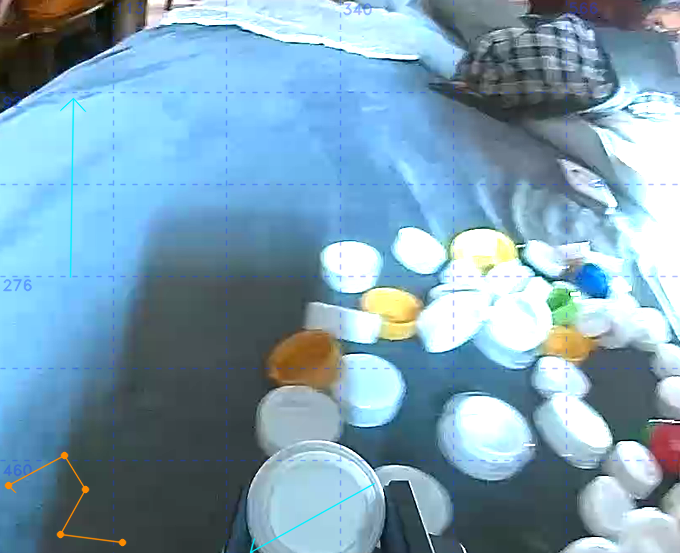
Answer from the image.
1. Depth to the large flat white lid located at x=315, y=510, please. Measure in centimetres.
I'd say 10.4 centimeters.
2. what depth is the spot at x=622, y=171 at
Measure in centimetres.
60.9 centimeters.
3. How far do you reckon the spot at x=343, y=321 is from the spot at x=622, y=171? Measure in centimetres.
I'd say 57.2 centimeters.
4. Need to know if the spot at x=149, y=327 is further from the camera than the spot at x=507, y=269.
no
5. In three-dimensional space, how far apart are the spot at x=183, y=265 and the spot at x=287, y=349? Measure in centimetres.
Straight line: 7.7 centimeters.
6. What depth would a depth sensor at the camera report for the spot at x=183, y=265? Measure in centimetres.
24.6 centimeters, roughly.
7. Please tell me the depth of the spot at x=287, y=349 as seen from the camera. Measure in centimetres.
20.8 centimeters, roughly.
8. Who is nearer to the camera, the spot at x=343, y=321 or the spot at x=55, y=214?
The spot at x=343, y=321 sits closer.
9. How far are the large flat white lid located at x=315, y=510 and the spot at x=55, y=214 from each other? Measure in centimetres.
Roughly 23.4 centimeters in a straight line.
